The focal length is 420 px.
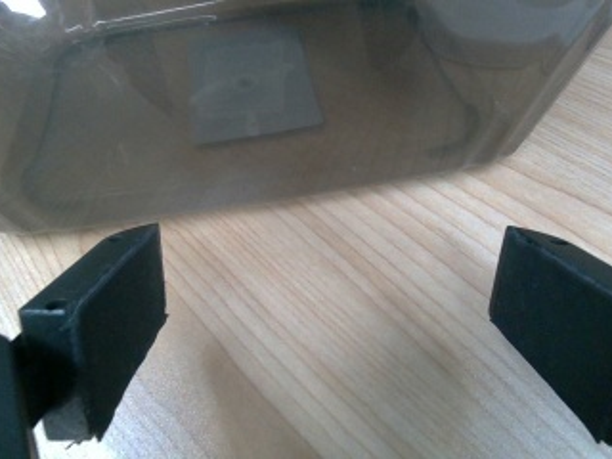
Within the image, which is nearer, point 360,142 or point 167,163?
point 167,163

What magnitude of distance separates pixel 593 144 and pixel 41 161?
177 millimetres

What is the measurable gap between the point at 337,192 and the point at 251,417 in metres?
0.08

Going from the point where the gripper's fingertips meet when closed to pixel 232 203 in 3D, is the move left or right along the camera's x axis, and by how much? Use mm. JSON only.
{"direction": "left", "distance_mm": 28}

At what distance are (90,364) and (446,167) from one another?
4.82 inches

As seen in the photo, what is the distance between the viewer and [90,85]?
0.08 m

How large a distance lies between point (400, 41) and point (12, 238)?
0.14 m

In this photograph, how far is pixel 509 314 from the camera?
90 mm

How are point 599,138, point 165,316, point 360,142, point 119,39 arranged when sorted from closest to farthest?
point 119,39, point 165,316, point 360,142, point 599,138

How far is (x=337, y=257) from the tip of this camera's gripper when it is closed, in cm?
1.9

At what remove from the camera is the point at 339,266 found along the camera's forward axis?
129 millimetres

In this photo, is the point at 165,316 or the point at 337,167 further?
the point at 337,167

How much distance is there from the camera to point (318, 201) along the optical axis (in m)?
0.14

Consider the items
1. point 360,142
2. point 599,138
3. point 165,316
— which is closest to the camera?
point 165,316

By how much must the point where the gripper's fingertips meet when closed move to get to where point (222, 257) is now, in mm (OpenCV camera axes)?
(-30, 0, 19)

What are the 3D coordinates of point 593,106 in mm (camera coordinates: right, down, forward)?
(111, -48, 166)

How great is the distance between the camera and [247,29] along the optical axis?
0.07 meters

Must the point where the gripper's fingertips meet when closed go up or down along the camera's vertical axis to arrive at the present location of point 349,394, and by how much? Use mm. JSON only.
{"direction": "down", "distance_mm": 35}

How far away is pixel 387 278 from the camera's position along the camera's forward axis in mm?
127

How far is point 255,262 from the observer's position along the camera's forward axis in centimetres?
13.0

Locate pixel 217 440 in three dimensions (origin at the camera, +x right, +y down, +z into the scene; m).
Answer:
(-0.022, 0.053, 0.103)

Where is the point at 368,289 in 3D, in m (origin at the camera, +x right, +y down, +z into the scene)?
(0.018, 0.018, 0.125)

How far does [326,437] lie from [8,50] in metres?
0.11

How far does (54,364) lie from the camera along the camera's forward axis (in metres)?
0.06

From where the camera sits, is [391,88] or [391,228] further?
[391,228]

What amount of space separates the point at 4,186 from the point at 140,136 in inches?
1.52

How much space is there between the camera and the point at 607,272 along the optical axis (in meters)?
0.07
